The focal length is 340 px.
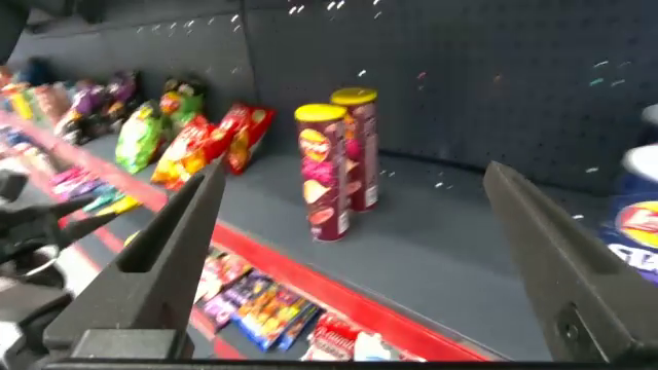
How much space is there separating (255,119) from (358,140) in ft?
1.38

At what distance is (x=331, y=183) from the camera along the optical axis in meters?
0.49

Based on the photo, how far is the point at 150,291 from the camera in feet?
0.23

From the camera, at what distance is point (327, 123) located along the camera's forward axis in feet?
1.48

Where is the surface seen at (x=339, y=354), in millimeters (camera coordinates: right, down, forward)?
(30, 398, 790)

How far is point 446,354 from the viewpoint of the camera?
1.258ft

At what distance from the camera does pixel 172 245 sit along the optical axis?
8.3 cm

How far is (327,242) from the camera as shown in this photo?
1.790ft

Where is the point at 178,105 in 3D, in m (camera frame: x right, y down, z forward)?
(-0.439, -0.236, 0.991)

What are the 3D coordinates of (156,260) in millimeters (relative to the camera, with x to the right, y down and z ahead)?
(-40, 18, 79)

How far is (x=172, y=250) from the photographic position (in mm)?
82

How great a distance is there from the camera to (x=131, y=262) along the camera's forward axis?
7.9cm

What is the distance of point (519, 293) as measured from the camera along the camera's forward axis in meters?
0.43
